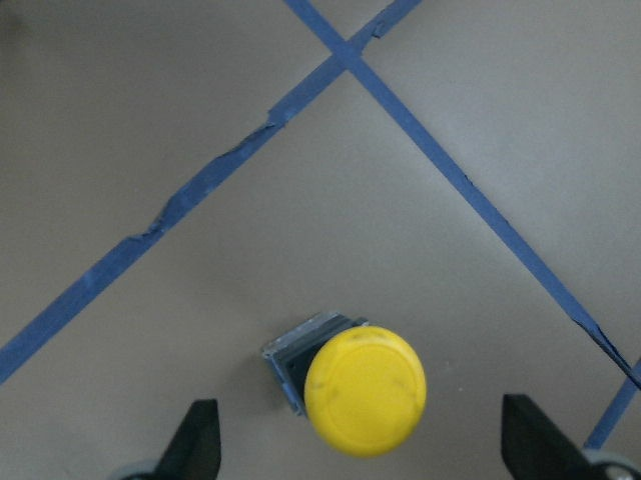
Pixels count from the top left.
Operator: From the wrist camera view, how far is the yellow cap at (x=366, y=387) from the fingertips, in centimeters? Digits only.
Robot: 0.8
